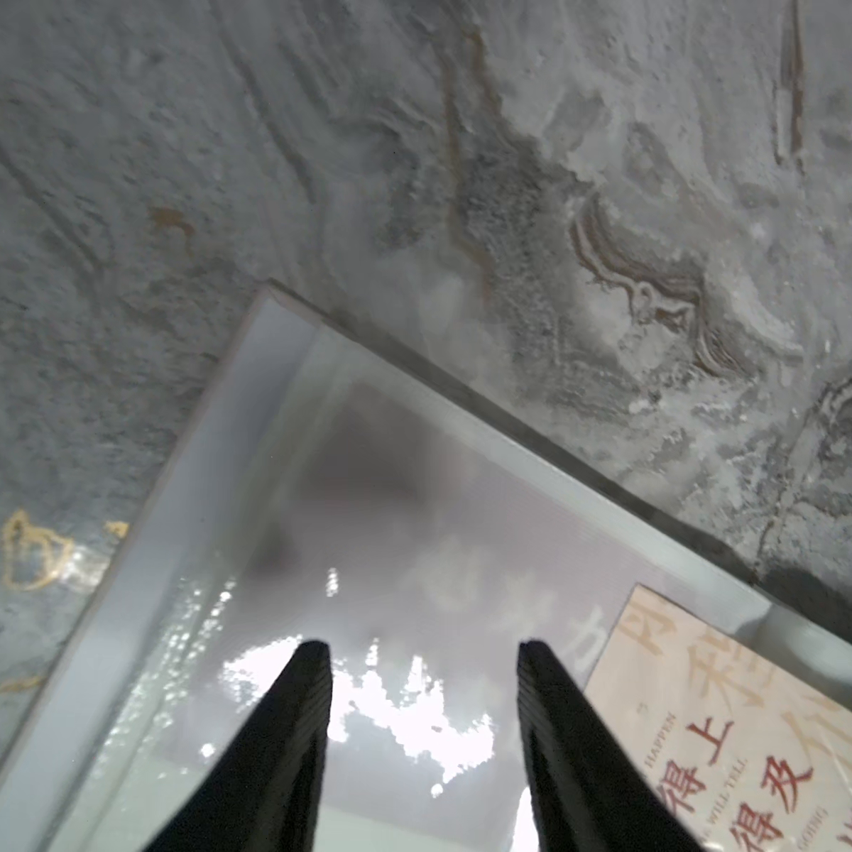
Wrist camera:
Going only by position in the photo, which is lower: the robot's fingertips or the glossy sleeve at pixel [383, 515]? the robot's fingertips
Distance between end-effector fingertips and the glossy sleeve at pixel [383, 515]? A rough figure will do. 36 mm
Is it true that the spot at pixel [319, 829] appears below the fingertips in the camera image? yes
